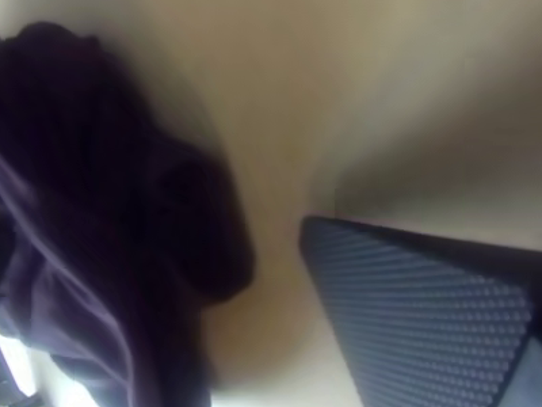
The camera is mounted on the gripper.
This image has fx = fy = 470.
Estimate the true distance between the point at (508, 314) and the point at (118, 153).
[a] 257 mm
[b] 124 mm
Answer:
b
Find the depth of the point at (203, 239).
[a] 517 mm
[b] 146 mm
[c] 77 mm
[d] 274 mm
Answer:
b
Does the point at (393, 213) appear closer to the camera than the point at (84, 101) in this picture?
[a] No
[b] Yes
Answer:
b
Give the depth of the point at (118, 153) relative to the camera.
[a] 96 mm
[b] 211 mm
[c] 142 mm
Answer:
c
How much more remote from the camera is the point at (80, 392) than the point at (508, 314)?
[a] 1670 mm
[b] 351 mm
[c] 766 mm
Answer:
b
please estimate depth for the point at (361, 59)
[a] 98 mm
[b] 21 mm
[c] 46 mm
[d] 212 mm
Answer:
a
